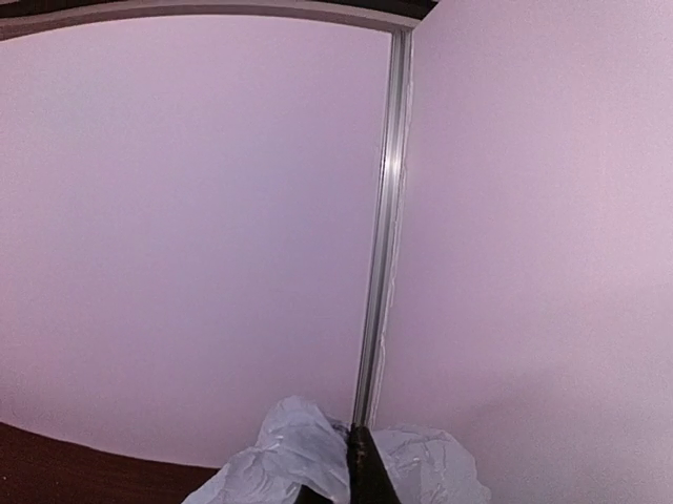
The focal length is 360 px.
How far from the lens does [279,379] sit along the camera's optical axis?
0.656 metres

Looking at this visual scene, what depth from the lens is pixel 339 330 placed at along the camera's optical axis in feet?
2.162

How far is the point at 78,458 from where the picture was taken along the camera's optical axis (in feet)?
1.836

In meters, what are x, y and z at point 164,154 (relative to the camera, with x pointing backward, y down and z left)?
(-0.557, -0.166, 0.310)

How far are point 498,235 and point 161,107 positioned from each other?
0.570 metres

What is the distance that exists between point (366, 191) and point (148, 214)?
0.393 meters

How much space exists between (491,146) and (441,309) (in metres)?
0.206

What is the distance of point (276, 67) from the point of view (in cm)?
56.1

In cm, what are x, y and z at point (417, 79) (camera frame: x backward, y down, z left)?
(-53.4, -28.2, -12.5)

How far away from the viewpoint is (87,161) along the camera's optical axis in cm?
53.2

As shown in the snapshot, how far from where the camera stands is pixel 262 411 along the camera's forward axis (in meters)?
0.661

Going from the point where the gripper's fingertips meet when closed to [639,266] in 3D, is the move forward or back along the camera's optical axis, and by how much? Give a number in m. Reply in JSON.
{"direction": "forward", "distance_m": 0.069}

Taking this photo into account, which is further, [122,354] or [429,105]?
[122,354]

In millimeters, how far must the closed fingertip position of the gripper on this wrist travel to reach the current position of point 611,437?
193

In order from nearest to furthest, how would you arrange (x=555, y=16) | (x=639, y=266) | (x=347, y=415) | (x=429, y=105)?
(x=639, y=266) < (x=555, y=16) < (x=429, y=105) < (x=347, y=415)

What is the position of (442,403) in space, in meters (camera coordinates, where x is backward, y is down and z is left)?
(-0.395, 0.187, -0.122)

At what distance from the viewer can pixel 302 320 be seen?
2.115 ft

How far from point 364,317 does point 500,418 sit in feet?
1.300

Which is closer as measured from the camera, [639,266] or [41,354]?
[639,266]

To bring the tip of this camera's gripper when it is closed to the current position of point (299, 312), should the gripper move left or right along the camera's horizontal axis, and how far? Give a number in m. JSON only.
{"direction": "left", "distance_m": 0.080}

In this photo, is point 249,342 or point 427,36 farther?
point 249,342

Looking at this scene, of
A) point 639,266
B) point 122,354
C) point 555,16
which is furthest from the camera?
point 122,354

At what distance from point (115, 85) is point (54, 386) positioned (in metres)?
0.657

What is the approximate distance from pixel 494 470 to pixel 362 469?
0.293 metres

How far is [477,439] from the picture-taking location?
1.016ft

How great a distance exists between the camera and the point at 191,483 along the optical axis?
59.8 cm

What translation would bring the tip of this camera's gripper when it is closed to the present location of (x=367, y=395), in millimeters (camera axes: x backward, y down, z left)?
(-574, 234, -49)
